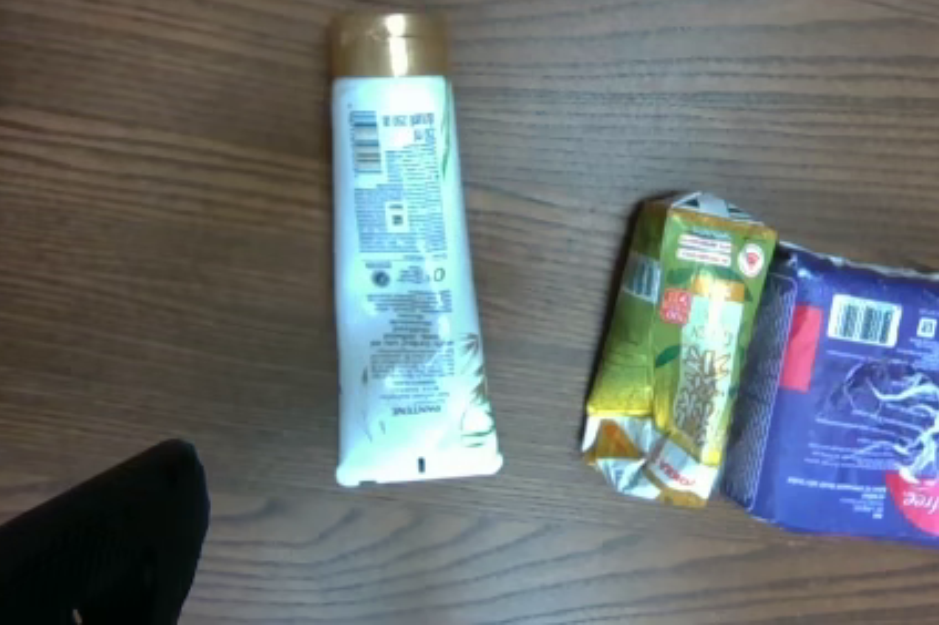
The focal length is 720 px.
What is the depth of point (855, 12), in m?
0.36
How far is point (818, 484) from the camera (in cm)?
31.8
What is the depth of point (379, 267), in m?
0.31
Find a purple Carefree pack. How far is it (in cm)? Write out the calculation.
Location: (889, 351)
Edge pixels: (855, 536), (904, 270)
Apparent span = √((904 − 855)² + (536 − 270)²) = 270 px
Physical span ≈ 12.3 cm
Distance from the camera = focal length × physical span / apparent span = 720 × 12.3 / 270 = 32.8 cm
